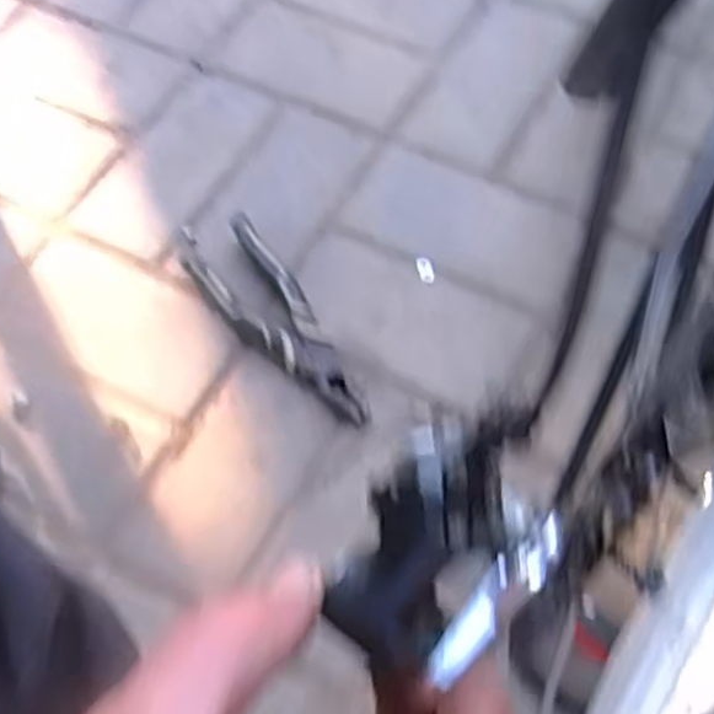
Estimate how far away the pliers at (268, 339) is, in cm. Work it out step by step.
Edges: (183, 228), (363, 426)
True size across the view ≈ 19.8 cm
Size in the image = √((363 − 183)² + (426 − 228)²) = 268 px
Focal length ≈ 840 px
Distance from the camera = focal length × true size ÷ size in the image = 840 × 19.8 ÷ 268 = 62.1 cm
